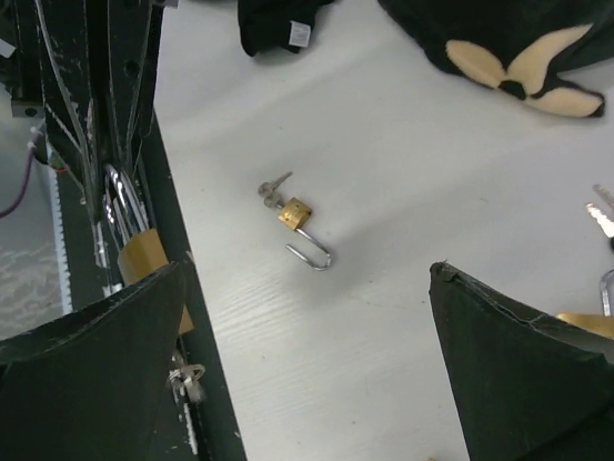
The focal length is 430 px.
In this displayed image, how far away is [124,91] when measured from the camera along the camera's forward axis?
0.23 meters

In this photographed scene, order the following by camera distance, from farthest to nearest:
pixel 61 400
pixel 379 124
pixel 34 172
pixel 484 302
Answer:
1. pixel 34 172
2. pixel 379 124
3. pixel 484 302
4. pixel 61 400

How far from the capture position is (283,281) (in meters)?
0.45

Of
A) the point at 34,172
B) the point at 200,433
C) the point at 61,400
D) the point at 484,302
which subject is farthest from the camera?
the point at 34,172

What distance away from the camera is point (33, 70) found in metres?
0.23

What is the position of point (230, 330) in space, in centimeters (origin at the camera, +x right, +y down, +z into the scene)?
(-7.9, 10.3, 45.0)

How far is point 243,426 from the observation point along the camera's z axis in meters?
0.41

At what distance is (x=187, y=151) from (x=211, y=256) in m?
0.15

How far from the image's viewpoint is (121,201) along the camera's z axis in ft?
0.70

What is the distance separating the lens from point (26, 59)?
23.0 centimetres

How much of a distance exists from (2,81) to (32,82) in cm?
29.9

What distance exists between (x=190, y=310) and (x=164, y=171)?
0.18 metres

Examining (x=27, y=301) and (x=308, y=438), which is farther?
(x=27, y=301)

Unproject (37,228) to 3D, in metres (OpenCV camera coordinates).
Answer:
(-0.351, -0.003, 0.563)

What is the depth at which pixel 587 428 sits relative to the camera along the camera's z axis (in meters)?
0.07

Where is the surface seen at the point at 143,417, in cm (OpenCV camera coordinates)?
(-4.2, 4.9, 11.3)

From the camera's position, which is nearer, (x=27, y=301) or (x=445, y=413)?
(x=445, y=413)

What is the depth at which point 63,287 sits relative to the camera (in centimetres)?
51.9

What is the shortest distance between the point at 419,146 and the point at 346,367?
0.24 meters

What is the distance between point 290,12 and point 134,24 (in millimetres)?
366

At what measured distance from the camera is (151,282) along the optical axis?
0.399ft

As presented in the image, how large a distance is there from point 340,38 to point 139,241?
43.8cm

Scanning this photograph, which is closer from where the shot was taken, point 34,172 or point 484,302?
point 484,302
